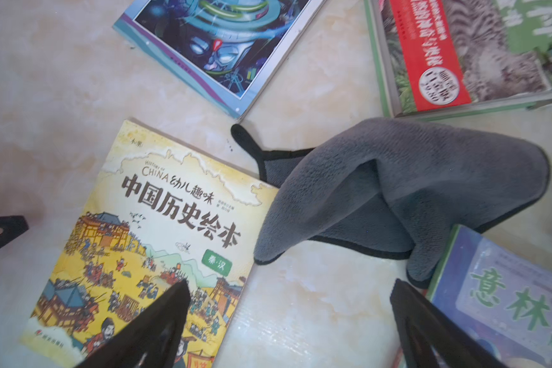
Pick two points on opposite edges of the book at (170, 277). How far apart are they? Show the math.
True size ≈ 19.3 cm
Edge pixels: (71, 232), (235, 307)
Apparent size = √((235 − 71)² + (307 − 232)²) = 180 px
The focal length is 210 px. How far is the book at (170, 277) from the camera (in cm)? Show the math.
Distance = focal length × true size ÷ apparent size = 210 × 19.3 ÷ 180 = 22.5 cm
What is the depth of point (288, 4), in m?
0.24
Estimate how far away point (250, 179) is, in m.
0.23
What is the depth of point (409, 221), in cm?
20.4
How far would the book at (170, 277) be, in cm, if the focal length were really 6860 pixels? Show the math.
Distance = focal length × true size ÷ apparent size = 6860 × 19.3 ÷ 180 = 735.5 cm
